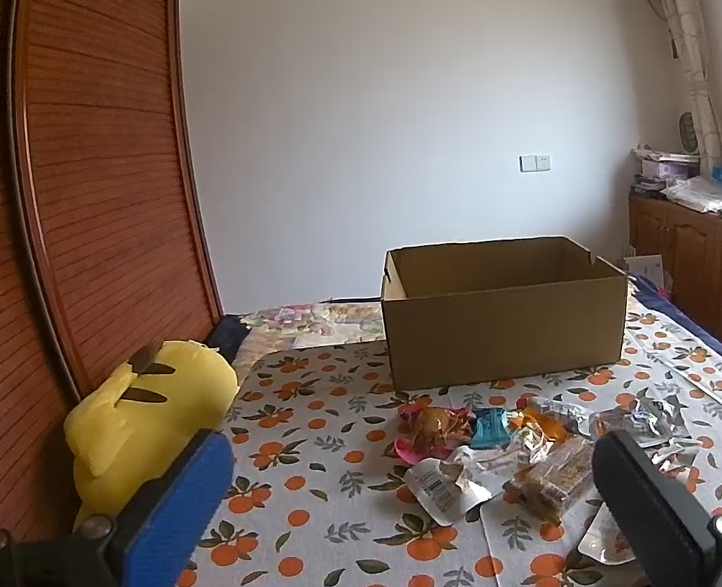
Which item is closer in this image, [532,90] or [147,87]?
[147,87]

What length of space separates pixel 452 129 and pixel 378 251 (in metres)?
0.77

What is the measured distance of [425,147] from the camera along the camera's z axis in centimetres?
214.1

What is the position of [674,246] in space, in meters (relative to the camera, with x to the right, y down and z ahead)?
(1.541, -0.254, 1.709)

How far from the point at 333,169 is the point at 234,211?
23.69 inches

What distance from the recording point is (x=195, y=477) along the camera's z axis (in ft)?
0.30

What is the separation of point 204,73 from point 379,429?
229.6 centimetres

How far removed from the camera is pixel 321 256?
237.3cm

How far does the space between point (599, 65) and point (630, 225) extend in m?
0.96

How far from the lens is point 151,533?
0.07 meters

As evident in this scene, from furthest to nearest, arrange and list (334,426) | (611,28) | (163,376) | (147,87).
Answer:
(611,28), (147,87), (163,376), (334,426)

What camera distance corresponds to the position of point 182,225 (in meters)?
1.23

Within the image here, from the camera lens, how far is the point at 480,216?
2.24 metres

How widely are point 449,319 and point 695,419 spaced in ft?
1.05

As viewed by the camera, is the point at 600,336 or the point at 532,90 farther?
the point at 532,90

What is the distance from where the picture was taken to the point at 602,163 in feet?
6.80

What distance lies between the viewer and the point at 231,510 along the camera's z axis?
0.37m

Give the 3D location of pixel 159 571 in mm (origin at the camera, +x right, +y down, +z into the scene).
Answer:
(-45, 57, 69)

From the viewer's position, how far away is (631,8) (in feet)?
5.67

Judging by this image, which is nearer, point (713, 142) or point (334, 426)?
point (334, 426)

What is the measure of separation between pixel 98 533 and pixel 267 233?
7.749 ft

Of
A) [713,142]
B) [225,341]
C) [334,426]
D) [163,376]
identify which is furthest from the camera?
[713,142]

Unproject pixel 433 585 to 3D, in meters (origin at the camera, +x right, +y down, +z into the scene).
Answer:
(0.047, 0.216, 0.262)
